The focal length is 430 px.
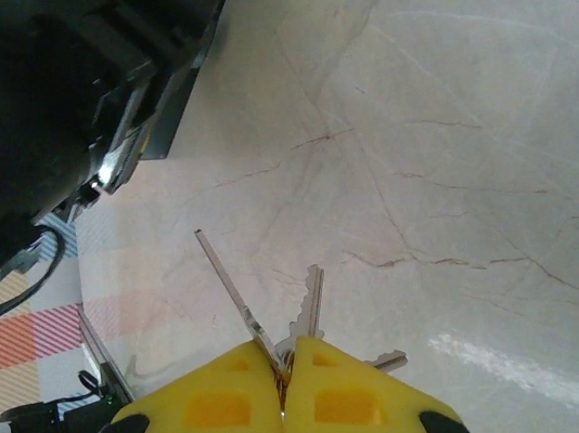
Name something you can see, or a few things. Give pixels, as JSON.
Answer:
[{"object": "key", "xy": [311, 307]}]

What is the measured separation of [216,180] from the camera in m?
0.247

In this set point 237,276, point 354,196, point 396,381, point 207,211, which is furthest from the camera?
point 207,211

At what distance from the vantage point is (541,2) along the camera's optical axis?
0.328 feet

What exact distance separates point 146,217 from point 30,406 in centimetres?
29.4

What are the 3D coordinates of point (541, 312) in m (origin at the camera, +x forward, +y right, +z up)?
(0.109, 0.063, -0.024)

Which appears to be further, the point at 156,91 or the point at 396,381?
the point at 156,91

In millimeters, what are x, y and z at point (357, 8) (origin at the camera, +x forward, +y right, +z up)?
(145, 23, 72)

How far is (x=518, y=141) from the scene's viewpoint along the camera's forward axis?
108mm

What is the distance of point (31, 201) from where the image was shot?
0.369ft

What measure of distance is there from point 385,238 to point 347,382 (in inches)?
3.19

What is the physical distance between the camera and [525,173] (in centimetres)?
10.8

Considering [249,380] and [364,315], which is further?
[364,315]

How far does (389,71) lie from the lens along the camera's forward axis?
137mm

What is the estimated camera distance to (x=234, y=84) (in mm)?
218

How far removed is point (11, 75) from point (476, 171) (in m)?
0.130

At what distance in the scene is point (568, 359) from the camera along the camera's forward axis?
0.105 meters

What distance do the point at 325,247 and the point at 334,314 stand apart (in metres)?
0.028
